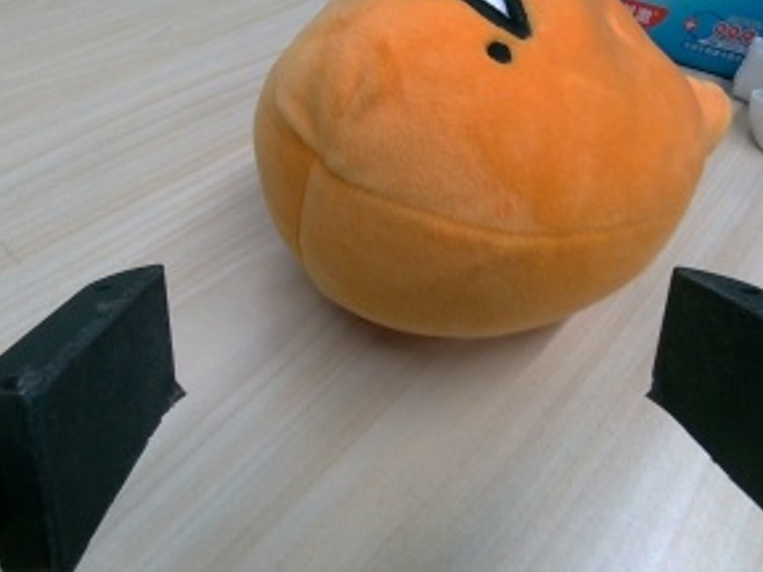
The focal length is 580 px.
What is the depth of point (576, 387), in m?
0.186
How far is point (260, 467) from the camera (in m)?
0.161
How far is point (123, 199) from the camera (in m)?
0.228
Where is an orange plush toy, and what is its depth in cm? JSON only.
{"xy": [486, 131], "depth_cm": 12.2}
